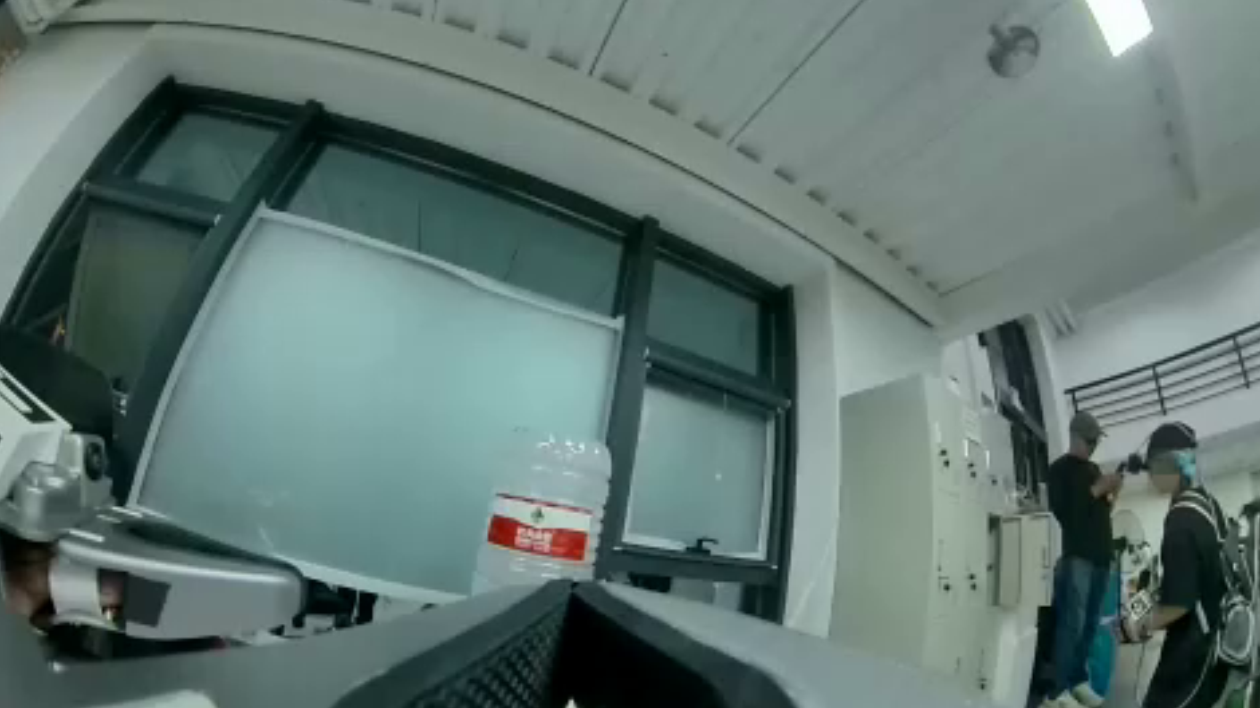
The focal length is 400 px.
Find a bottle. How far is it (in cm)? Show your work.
Location: (548, 508)
Endpoints: (491, 510), (599, 530)
Size in pixels = sqrt((599 - 491)**2 + (530 - 510)**2) = 110 px
Physical size ~ 21.2 cm
Distance = focal length * physical size / size in pixels = 400 * 21.2 / 110 = 77.1 cm
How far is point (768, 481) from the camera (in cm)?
177.1
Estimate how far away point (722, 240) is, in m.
1.89
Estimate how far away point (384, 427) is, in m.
1.31
